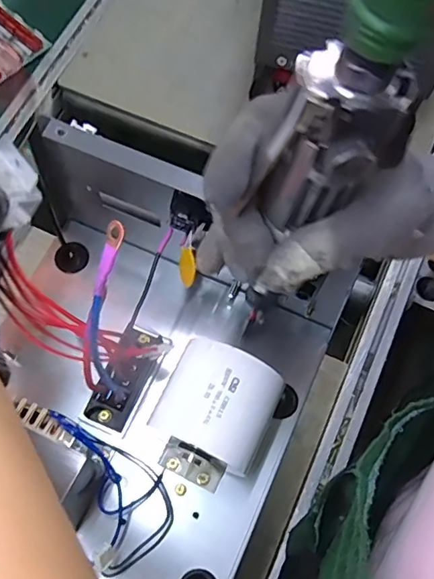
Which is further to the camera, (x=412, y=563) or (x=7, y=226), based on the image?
(x=7, y=226)

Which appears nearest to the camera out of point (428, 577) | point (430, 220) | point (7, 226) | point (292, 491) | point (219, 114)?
point (428, 577)

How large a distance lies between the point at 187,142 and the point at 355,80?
690mm

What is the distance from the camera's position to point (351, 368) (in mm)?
681

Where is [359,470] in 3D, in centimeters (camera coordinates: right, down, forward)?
(7.2, 9.1, 24.8)

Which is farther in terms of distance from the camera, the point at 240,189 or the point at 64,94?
the point at 64,94

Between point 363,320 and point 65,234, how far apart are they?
1.379ft

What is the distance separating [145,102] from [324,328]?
0.56 m

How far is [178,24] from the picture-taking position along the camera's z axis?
0.93m

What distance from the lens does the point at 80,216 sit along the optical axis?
1.473 feet

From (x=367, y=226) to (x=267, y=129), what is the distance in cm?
6.0

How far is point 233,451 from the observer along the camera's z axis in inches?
12.48

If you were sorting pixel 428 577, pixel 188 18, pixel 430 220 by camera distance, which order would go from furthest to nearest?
pixel 188 18
pixel 430 220
pixel 428 577

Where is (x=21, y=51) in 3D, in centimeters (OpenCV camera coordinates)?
(-32.6, -39.1, 86.3)

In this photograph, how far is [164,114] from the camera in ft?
2.72

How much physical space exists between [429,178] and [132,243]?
10.73 inches

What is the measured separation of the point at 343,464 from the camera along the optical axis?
631mm

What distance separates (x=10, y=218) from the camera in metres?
0.31

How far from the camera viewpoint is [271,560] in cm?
56.9

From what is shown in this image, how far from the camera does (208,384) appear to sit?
32.7cm

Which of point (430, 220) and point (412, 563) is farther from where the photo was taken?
point (430, 220)

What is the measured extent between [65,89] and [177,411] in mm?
709

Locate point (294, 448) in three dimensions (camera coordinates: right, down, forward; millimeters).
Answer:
(100, 206, 631)
